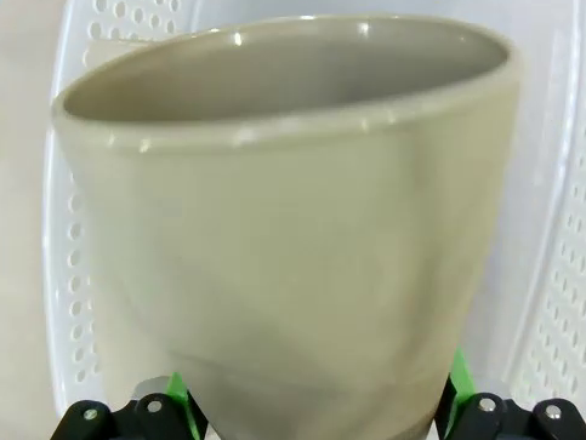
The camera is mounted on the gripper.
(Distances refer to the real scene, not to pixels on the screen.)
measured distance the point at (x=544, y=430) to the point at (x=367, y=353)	4.7 centimetres
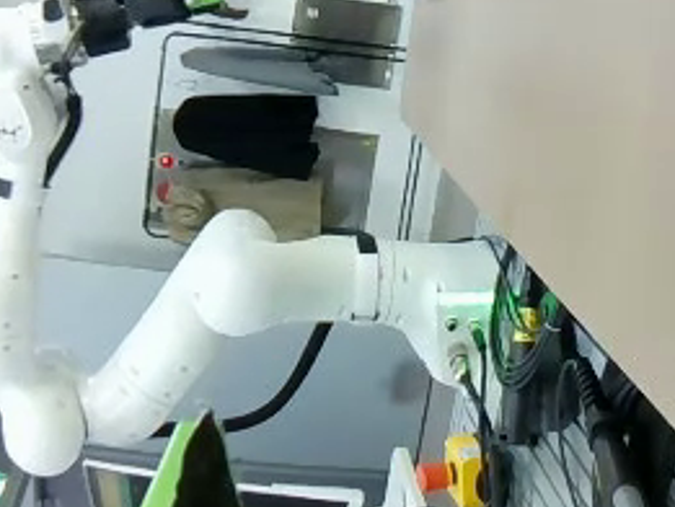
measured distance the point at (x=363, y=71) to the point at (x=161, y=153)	100.0 centimetres
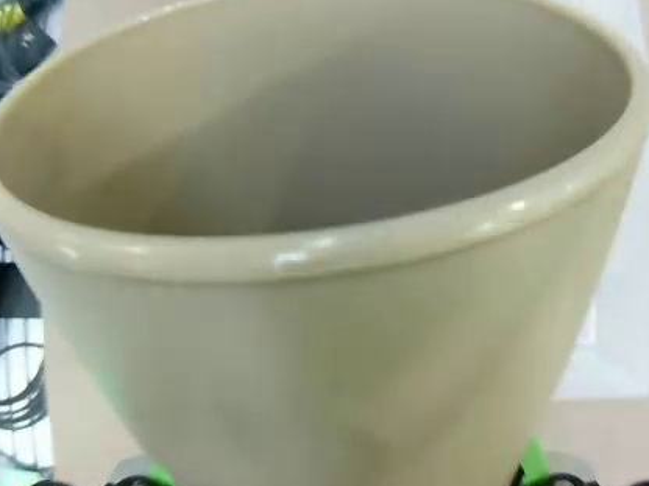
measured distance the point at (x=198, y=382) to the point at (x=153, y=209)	6.2 centimetres
